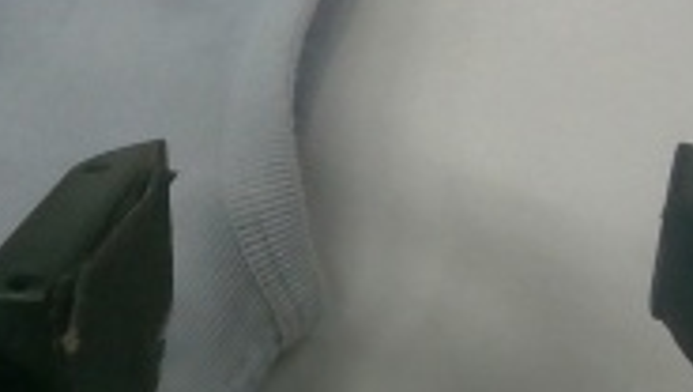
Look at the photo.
Is the surface at column 280, row 28 farther from the camera than the surface at column 596, row 344? Write 1 for yes and 0 for no.
1
When you look at this photo, can you tell me which of the two, the surface at column 529, row 329 or the surface at column 540, row 77, is positioned farther away from the camera that took it?
surface at column 540, row 77
What's the straight distance from the surface at column 280, row 28 over to the surface at column 529, row 329 (cm)?
8.4
Is the surface at column 273, row 111 nearer than 30 cm to the camera or not? Write 1 for yes and 0 for no.
1
Tell me how far into the scene the surface at column 540, row 152 sits, measured from the camera. [cm]
17.8
distance from camera to the surface at column 540, row 69 (cm)?
18.9
